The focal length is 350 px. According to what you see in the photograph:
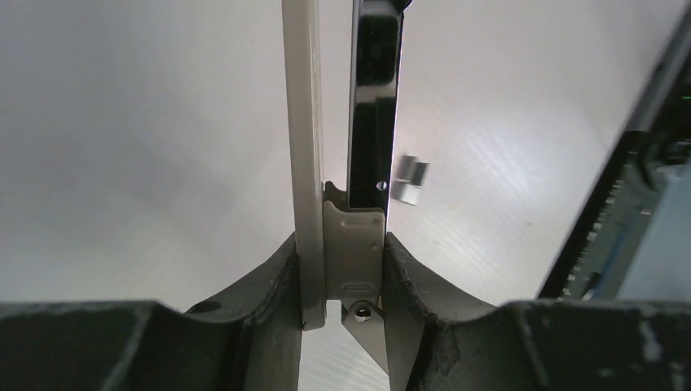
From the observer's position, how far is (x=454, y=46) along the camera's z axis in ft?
0.787

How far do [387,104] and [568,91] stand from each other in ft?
0.959

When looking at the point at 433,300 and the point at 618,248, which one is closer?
the point at 433,300

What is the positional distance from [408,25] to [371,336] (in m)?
0.183

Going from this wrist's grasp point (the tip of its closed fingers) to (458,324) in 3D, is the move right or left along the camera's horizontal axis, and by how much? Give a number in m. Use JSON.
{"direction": "right", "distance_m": 0.016}

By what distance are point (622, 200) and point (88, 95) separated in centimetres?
50.6

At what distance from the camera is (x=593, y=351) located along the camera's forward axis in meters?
0.031

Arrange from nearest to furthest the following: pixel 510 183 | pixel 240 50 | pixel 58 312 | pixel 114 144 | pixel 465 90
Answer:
pixel 58 312 < pixel 114 144 < pixel 240 50 < pixel 465 90 < pixel 510 183

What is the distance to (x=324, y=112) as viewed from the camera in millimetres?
198

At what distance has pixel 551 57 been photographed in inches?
11.79

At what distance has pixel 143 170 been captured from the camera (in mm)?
157

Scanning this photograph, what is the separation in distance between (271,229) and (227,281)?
0.035m

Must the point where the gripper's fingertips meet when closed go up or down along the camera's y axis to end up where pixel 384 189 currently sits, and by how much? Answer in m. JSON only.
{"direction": "up", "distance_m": 0.020}

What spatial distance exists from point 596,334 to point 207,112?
0.171m

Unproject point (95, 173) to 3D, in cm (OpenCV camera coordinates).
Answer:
(-10.7, -1.0, 14.8)

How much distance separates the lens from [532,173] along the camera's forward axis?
31.1cm

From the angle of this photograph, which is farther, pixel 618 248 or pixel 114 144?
pixel 618 248

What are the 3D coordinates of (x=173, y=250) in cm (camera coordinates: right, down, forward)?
(-8.4, 2.5, 16.9)

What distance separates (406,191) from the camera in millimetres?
231

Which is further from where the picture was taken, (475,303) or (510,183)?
(510,183)

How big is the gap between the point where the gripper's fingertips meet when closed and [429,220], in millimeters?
120

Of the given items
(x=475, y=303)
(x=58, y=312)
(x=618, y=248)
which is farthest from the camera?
(x=618, y=248)

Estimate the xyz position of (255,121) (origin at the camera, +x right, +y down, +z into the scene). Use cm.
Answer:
(-4.7, -3.9, 17.9)

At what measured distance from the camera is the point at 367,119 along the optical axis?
4.32 inches

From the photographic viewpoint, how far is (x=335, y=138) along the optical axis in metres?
0.204

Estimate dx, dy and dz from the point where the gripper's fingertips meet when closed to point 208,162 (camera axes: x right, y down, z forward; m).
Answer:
(-0.066, -0.035, 0.021)

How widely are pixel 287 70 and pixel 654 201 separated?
549 millimetres
